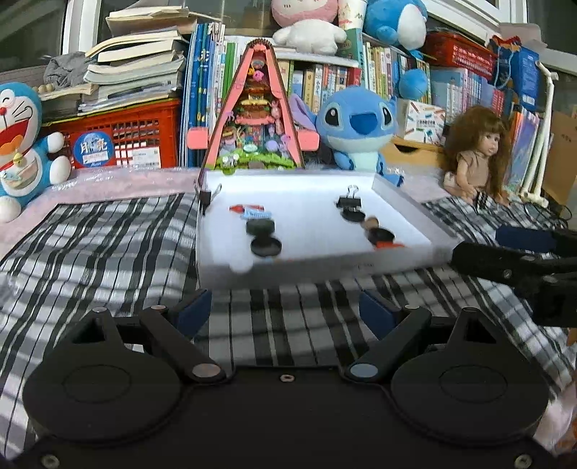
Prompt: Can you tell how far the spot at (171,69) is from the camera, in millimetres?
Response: 385 millimetres

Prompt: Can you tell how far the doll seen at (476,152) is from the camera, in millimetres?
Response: 490 millimetres

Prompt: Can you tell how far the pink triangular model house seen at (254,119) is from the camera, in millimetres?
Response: 407 millimetres

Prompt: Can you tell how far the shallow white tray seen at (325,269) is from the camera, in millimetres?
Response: 250 millimetres

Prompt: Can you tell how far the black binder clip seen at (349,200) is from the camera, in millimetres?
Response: 382 millimetres

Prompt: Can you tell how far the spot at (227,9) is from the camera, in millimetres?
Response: 584 millimetres

